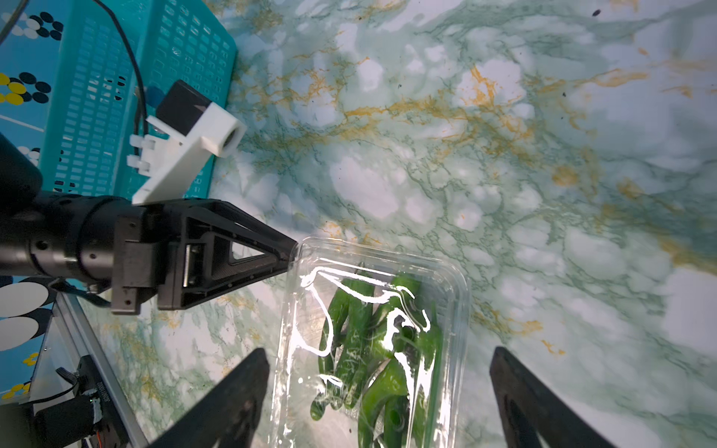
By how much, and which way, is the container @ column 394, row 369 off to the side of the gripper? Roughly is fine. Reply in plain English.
With respect to the gripper tips, the lateral displacement of the container @ column 394, row 369 is 2 cm right.
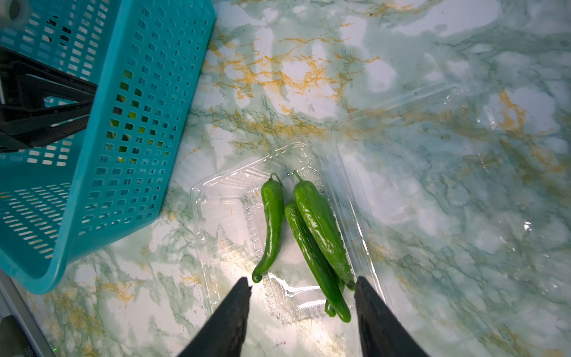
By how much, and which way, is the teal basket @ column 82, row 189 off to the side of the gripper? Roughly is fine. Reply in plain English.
With respect to the gripper tips, the lateral displacement of the teal basket @ column 82, row 189 is 18 cm left.
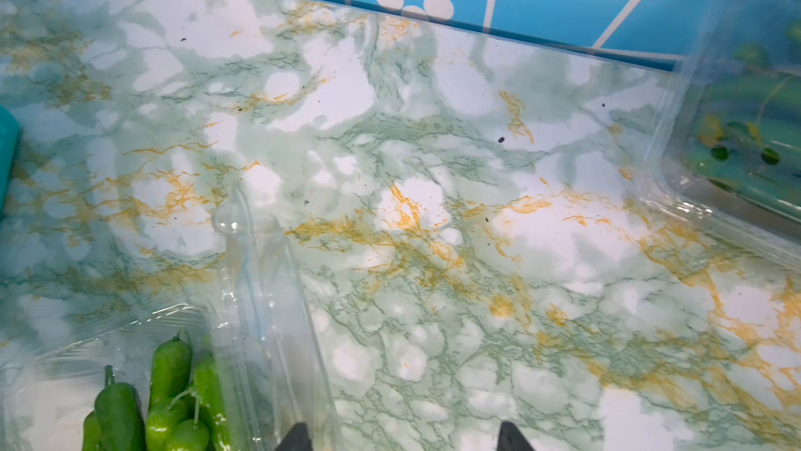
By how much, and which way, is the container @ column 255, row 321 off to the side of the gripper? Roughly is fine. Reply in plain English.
With respect to the gripper tips, the lateral displacement of the container @ column 255, row 321 is 10 cm left.
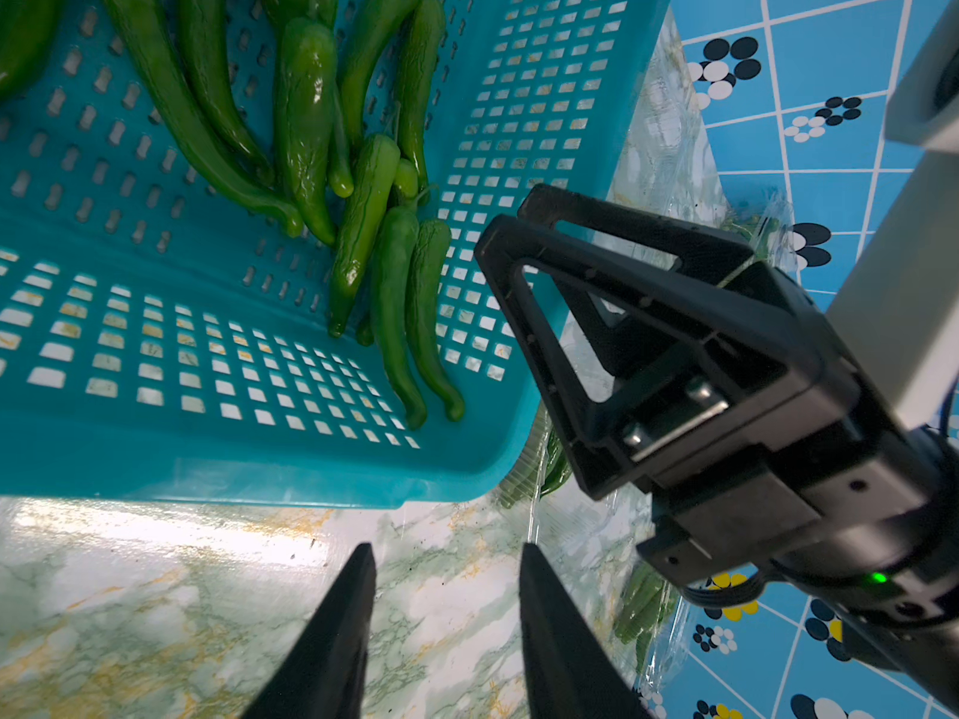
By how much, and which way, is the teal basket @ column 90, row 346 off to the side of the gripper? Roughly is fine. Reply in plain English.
With respect to the gripper tips, the lateral displacement of the teal basket @ column 90, row 346 is 11 cm left.
